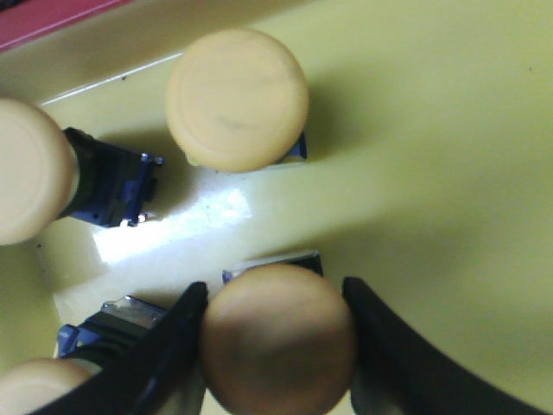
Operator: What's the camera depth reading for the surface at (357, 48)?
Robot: 0.18 m
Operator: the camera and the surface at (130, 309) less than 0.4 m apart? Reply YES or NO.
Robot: YES
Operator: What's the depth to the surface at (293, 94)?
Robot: 0.11 m
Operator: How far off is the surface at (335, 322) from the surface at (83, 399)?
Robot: 0.05 m
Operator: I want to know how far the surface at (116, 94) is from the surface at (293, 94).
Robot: 0.11 m
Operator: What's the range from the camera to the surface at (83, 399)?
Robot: 0.06 m
